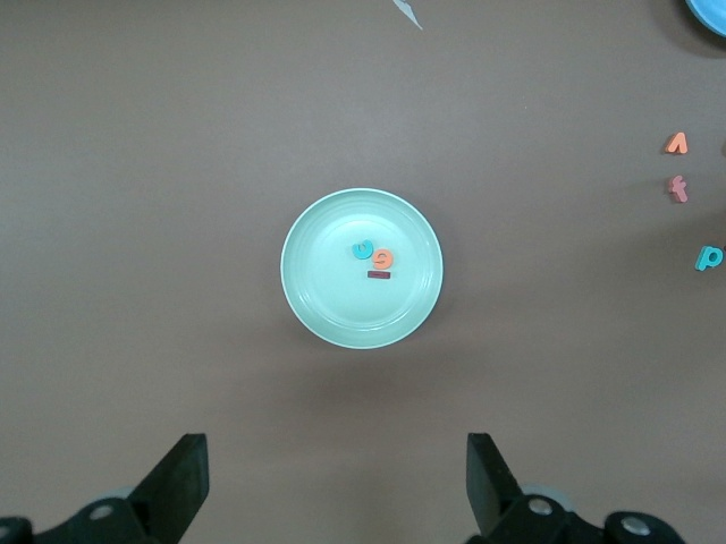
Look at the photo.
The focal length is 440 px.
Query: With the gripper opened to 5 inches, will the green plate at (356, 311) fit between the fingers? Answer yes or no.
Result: no
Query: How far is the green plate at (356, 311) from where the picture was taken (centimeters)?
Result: Estimated at 55.9 centimeters.
